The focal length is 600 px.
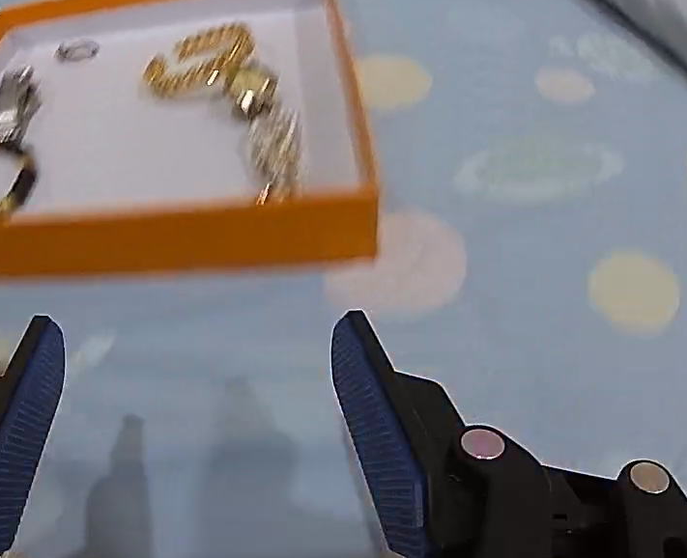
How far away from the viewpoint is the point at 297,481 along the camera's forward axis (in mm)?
152

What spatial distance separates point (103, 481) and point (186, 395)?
0.115ft

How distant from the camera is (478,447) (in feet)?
0.27

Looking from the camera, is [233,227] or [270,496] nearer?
[270,496]

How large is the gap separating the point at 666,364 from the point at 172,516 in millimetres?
149

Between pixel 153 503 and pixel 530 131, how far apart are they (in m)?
0.20

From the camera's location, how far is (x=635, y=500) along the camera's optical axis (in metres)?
0.07

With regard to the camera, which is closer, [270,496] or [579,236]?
[270,496]

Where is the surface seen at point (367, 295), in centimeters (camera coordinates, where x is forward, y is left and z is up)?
(19.1, -0.8, -0.5)

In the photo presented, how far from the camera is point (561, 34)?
30.0 centimetres

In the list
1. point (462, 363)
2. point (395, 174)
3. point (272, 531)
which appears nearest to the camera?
point (272, 531)

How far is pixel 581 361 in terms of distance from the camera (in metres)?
0.17

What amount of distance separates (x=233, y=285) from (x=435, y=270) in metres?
0.07

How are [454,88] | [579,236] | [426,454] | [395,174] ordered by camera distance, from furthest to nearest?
[454,88] → [395,174] → [579,236] → [426,454]

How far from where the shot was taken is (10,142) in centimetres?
24.6

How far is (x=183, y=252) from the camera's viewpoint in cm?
18.7

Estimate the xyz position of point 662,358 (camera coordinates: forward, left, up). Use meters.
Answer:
(0.170, -0.102, -0.028)

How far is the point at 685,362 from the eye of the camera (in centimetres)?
16.8

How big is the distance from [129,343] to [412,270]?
9.3 centimetres

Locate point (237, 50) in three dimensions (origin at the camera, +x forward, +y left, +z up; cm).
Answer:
(26.2, 4.8, 10.6)

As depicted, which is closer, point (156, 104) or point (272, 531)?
point (272, 531)

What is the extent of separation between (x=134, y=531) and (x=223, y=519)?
0.02 metres

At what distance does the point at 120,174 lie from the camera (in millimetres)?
236
